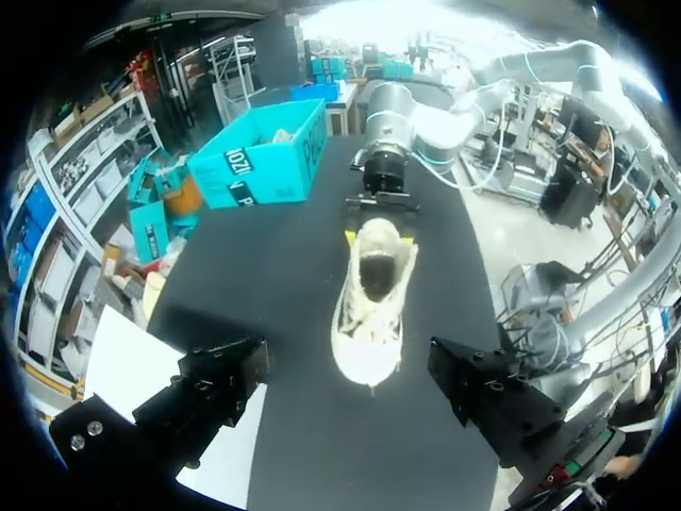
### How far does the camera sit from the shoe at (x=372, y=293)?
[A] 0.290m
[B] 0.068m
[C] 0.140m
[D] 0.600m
A

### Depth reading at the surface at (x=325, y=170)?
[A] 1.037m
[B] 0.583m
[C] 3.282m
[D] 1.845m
B

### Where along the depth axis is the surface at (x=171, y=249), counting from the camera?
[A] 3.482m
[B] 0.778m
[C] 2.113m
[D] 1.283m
D

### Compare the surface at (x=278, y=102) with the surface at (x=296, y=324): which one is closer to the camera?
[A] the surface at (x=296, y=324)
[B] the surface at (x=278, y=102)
A

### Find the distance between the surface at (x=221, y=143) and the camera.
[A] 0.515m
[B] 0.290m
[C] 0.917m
A

